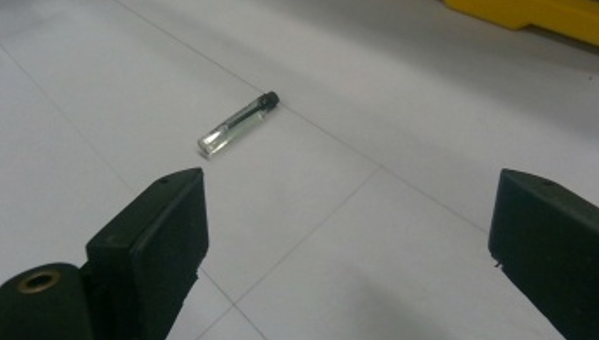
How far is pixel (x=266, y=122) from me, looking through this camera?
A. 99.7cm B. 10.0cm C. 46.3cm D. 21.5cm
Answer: D.
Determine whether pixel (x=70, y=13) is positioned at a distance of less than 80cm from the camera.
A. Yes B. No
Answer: A.
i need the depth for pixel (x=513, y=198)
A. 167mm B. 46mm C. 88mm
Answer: C.
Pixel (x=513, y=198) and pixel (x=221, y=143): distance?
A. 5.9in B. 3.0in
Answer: A.
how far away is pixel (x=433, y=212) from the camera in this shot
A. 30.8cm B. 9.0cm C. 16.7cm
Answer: C.
